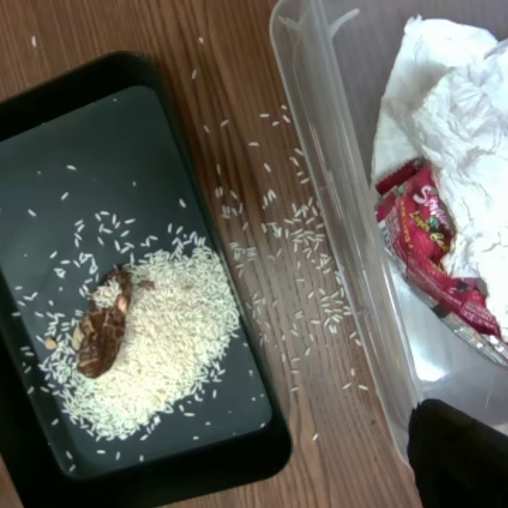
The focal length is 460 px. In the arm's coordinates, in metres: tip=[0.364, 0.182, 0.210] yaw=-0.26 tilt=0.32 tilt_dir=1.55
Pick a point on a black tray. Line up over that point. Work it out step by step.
Black tray: pixel (93, 122)
Where the gripper would land: (217, 262)
Offset right in the picture: about -0.082 m
Offset up in the picture: about 0.089 m
Picture right, in the arm's axes = (cos(yaw), sin(yaw)) = (cos(-0.26), sin(-0.26)) = (0.966, -0.257)
Picture up, in the arm's axes = (-sin(yaw), cos(yaw)) = (0.257, 0.966)
Move = offset right * picture right + offset up * picture up = -0.082 * (0.966, -0.257) + 0.089 * (0.257, 0.966) = (-0.056, 0.107) m
New position = tip + move = (0.364, 0.182) + (-0.056, 0.107) = (0.308, 0.289) m
Length of the move = sqrt((-0.056)^2 + 0.107^2) = 0.121 m
Lined up before the move (within 0.02 m)? 0.121 >= 0.02, so no
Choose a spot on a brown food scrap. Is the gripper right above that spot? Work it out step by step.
Brown food scrap: pixel (102, 326)
Where the gripper would land: (217, 262)
Offset right in the picture: about -0.073 m
Offset up in the picture: about -0.041 m
Picture right, in the arm's axes = (cos(yaw), sin(yaw)) = (cos(-0.26), sin(-0.26)) = (0.966, -0.257)
Picture up, in the arm's axes = (-sin(yaw), cos(yaw)) = (0.257, 0.966)
Move = offset right * picture right + offset up * picture up = -0.073 * (0.966, -0.257) + (-0.041) * (0.257, 0.966) = (-0.081, -0.021) m
New position = tip + move = (0.364, 0.182) + (-0.081, -0.021) = (0.283, 0.161) m
Length of the move = sqrt((-0.081)^2 + (-0.021)^2) = 0.084 m
Lined up (within 0.02 m)? 0.084 >= 0.02, so no
